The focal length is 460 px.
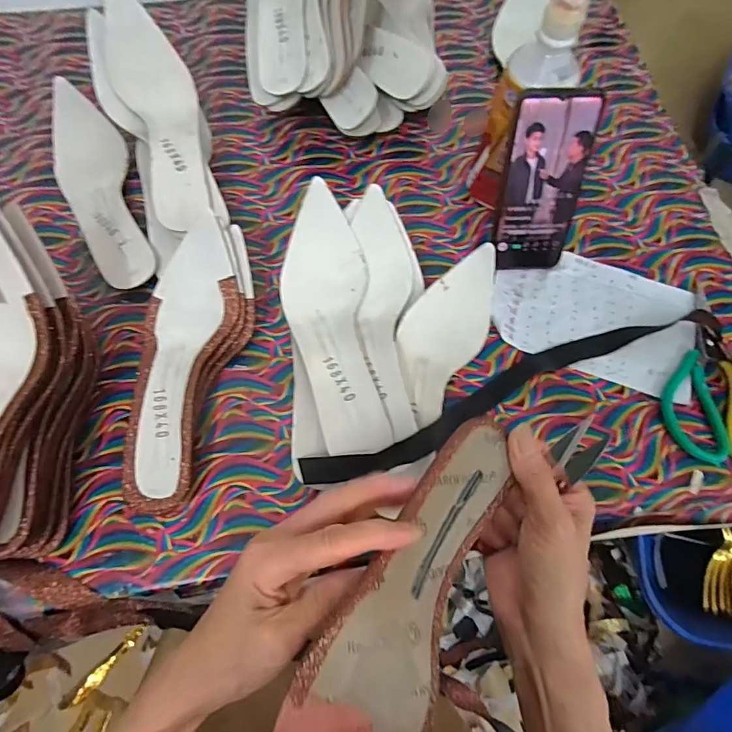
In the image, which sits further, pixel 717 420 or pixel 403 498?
pixel 717 420

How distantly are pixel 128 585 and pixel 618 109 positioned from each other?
761mm

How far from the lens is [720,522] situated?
18.82 inches

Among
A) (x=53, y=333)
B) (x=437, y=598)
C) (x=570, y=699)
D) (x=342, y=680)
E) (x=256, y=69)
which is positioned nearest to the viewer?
(x=342, y=680)

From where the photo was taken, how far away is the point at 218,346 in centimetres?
42.5

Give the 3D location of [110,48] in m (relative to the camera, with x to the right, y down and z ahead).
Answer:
(-0.265, -0.329, 0.476)

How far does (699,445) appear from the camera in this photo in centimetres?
42.1

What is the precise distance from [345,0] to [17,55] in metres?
0.457

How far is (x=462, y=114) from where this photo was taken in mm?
582

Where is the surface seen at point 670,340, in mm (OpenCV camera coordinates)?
(308, -26, 464)

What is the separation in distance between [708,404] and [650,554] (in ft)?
2.595

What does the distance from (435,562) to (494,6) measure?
30.35 inches

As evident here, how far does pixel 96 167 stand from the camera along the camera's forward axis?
0.505 metres

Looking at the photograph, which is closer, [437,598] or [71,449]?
[437,598]

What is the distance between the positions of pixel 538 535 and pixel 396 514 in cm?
9.0

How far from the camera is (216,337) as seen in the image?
0.424 metres

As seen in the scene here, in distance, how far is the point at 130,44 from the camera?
47.5 cm

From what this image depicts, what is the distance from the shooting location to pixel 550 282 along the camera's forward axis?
0.484 meters

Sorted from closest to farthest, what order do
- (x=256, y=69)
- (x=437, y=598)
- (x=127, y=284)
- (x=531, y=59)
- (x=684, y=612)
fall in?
(x=437, y=598)
(x=531, y=59)
(x=127, y=284)
(x=256, y=69)
(x=684, y=612)

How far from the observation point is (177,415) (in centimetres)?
38.7

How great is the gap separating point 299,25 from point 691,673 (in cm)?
130.3

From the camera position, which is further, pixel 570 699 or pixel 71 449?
pixel 71 449

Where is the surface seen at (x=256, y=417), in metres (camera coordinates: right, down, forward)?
(-0.100, 0.047, 0.422)
